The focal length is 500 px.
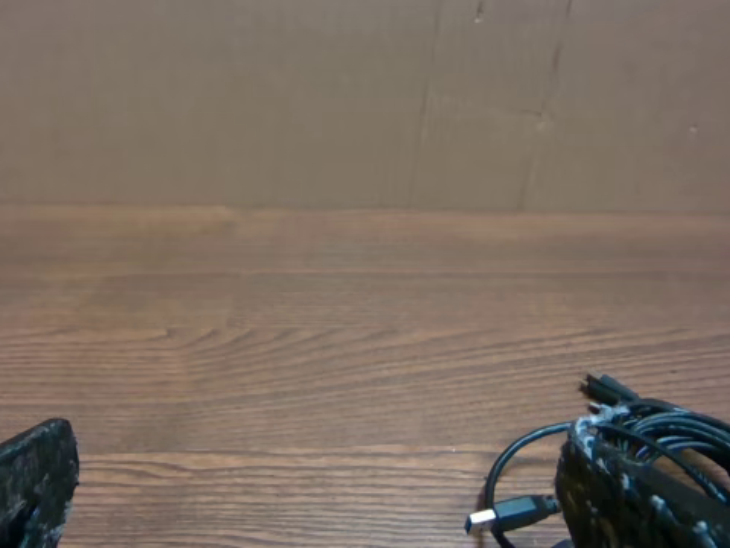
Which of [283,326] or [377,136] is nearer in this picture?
[283,326]

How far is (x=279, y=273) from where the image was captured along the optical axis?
18.47 inches

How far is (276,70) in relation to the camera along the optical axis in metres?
0.53

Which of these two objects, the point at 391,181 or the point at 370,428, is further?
the point at 391,181

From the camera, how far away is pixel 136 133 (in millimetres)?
535

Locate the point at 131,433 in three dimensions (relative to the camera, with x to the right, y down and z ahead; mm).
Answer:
(-144, 98, 293)

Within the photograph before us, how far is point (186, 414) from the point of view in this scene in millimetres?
310

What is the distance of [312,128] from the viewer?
0.56 meters

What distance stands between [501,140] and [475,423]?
1.277 feet

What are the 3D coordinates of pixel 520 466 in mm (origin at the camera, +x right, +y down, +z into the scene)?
(92, 114, 300)

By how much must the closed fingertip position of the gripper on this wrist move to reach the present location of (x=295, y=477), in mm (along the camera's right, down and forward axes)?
(-31, 82, 184)

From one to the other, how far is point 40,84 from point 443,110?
0.44 metres

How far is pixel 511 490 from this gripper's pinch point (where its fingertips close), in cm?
22.8

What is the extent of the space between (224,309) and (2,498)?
0.35 metres

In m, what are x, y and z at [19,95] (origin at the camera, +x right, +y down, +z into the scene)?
(-0.371, -0.192, 0.497)

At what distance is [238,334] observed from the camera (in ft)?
1.26

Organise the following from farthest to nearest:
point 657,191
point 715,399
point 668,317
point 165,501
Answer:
point 657,191 → point 668,317 → point 715,399 → point 165,501

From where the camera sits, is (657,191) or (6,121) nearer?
(6,121)

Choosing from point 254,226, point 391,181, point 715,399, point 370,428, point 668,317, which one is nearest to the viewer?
point 370,428

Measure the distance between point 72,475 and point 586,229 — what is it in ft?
2.04

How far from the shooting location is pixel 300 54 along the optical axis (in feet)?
1.72

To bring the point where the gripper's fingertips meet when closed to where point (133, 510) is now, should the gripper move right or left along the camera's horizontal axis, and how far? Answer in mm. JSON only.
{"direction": "left", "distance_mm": 114}

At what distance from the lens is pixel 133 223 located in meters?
0.54

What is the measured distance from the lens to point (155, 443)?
0.29 meters

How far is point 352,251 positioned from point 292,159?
0.479 ft

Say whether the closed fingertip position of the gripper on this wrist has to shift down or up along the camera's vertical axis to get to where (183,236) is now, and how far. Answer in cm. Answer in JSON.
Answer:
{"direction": "up", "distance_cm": 7.4}

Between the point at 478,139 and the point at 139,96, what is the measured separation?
389 millimetres
